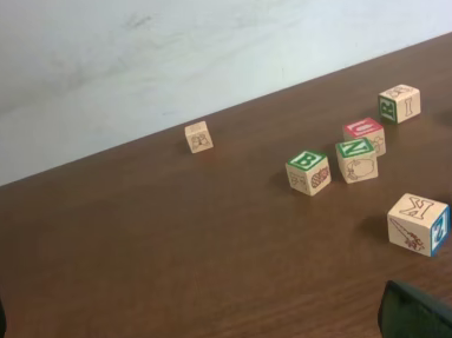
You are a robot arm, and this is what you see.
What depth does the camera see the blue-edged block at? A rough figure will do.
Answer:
27 cm
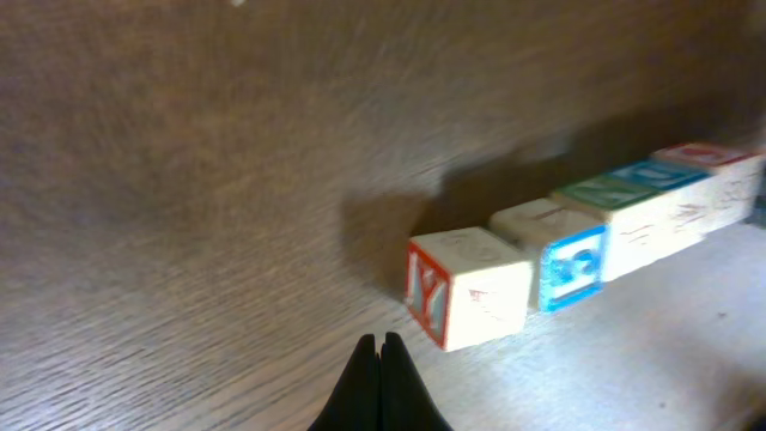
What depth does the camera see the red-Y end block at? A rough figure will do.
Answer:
13 cm
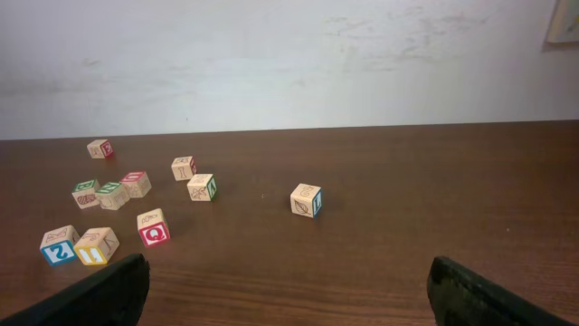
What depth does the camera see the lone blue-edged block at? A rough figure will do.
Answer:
36 cm
